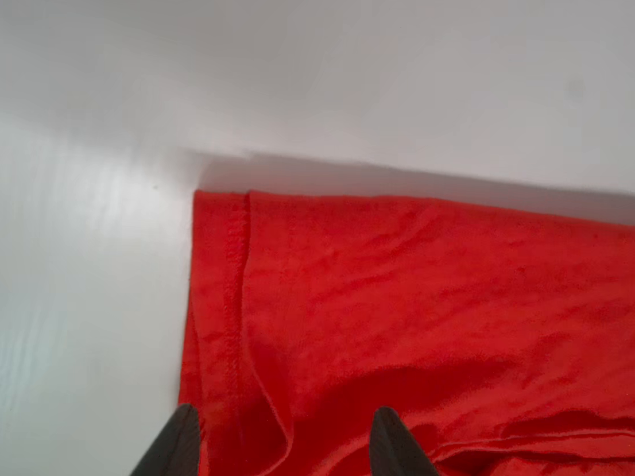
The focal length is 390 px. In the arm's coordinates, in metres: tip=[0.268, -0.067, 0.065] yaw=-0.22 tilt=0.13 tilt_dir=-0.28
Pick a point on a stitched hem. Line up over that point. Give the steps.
Stitched hem: pixel (231, 287)
Where the gripper would land: (252, 283)
Gap right in the image ≈ -0.008 m
Gap up in the image ≈ -0.002 m
Image right, in the arm's axes = (cos(yaw), sin(yaw)) = (cos(-0.22), sin(-0.22)) = (0.976, -0.218)
Image up, in the arm's axes = (-sin(yaw), cos(yaw)) = (0.218, 0.976)
Move = gap right * image right + gap up * image up = -0.008 * (0.976, -0.218) + (-0.002) * (0.218, 0.976) = (-0.008, 0.000) m
Goal = tip + move = (0.268, -0.067) + (-0.008, 0.000) = (0.260, -0.067) m
Length of the move = sqrt((-0.008)^2 + 0.000^2) = 0.008 m
Lined up before moving (within 0.02 m)? 0.008 < 0.02, so yes
